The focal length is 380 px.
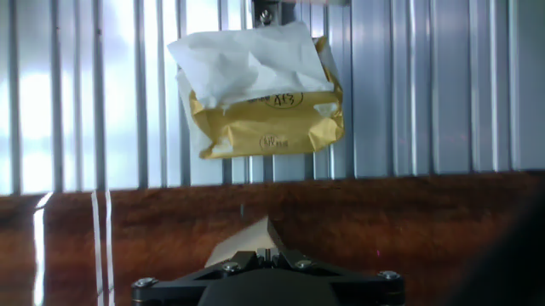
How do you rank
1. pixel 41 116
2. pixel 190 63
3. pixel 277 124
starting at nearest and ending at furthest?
pixel 190 63, pixel 277 124, pixel 41 116

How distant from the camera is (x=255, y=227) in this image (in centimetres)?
35.6

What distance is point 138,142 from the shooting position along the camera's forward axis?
0.37m

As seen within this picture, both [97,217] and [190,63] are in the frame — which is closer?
[190,63]

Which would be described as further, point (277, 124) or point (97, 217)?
point (97, 217)

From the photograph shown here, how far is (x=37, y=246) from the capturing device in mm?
365

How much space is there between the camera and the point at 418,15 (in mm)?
373

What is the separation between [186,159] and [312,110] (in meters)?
0.13

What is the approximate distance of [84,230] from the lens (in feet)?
1.20

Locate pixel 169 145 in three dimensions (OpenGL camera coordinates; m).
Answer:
(-0.102, 0.004, -0.369)

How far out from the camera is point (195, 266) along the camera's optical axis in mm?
369

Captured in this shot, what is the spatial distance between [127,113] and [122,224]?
10.6 centimetres

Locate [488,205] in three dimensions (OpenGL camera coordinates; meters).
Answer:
(0.207, -0.054, -0.376)

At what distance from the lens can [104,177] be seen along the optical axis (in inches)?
14.49

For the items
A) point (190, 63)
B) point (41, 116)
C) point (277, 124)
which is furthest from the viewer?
point (41, 116)

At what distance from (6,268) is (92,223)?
0.300 feet

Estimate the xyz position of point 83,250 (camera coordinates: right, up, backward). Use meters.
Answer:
(-0.181, -0.096, -0.366)

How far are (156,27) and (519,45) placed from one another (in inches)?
13.82

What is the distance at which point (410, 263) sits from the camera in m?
0.37

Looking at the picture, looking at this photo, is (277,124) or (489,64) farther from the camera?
(489,64)

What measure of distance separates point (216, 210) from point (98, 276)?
0.13 m

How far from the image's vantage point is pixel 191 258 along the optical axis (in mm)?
369

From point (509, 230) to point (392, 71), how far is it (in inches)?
7.58
